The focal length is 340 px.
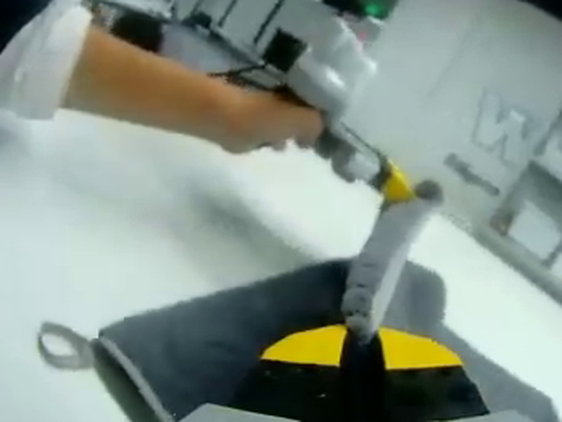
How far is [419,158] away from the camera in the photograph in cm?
267.9

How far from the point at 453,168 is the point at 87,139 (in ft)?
8.969

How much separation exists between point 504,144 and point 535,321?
224.6cm

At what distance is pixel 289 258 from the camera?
36.2cm

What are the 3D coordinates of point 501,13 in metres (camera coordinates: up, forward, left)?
(1.694, 2.122, -1.840)

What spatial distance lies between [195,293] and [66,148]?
20.2 cm

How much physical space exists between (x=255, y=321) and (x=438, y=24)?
2.975m

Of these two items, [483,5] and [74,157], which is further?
[483,5]

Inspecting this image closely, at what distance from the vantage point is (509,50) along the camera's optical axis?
214.1 centimetres

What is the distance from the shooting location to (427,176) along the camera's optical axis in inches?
104.31

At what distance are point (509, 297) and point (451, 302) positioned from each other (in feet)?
0.987

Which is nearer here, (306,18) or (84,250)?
(84,250)

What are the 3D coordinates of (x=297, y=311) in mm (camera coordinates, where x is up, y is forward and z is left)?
(-84, 277, -11)

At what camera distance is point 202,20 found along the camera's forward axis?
2.586 metres

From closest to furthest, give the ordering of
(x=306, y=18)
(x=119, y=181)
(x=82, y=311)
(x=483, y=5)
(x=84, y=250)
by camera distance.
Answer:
1. (x=82, y=311)
2. (x=84, y=250)
3. (x=119, y=181)
4. (x=483, y=5)
5. (x=306, y=18)

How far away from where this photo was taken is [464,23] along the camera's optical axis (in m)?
2.223

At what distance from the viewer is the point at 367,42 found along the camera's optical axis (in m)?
2.702

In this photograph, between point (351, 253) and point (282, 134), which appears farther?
point (351, 253)

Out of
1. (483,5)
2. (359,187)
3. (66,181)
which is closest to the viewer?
(66,181)

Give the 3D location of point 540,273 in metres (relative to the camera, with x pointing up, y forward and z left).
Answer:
(-0.464, 1.735, -1.644)

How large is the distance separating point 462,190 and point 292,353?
9.197 feet

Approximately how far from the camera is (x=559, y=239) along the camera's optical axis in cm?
174.4

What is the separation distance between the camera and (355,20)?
11.386 ft
